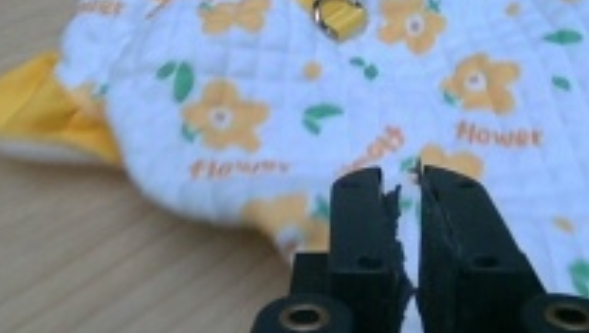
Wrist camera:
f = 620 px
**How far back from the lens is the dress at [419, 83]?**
22 centimetres

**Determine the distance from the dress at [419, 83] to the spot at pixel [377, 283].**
15 centimetres

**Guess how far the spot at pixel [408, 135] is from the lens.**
21 centimetres

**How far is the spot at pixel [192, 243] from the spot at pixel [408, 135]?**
8 centimetres

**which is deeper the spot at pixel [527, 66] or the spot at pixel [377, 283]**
The spot at pixel [527, 66]

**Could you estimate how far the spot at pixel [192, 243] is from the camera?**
20 centimetres

